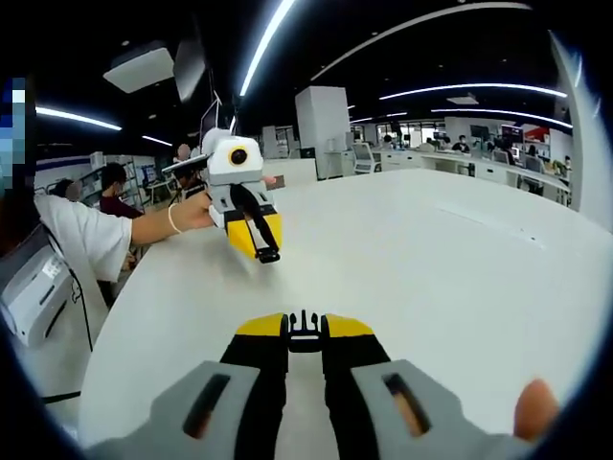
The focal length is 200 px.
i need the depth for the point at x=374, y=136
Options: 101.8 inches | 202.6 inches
202.6 inches
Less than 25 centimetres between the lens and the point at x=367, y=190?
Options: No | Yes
No
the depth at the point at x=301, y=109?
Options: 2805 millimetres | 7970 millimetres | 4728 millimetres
4728 millimetres
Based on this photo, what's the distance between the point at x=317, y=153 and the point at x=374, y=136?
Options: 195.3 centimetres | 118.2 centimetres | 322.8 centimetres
195.3 centimetres
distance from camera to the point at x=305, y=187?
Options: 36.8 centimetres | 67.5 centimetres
67.5 centimetres
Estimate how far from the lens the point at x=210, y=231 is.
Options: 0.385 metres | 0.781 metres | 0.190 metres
0.385 metres
